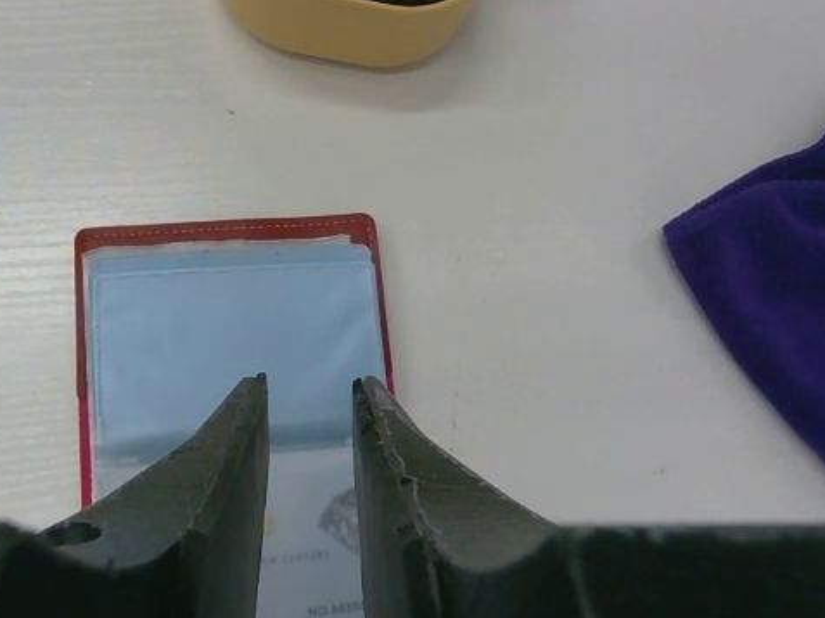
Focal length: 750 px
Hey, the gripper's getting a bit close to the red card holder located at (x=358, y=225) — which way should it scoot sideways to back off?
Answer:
left
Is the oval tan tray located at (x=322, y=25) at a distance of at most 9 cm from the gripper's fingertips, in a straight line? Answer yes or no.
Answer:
no
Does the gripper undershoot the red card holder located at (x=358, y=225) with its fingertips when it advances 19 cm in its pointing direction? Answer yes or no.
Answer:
no
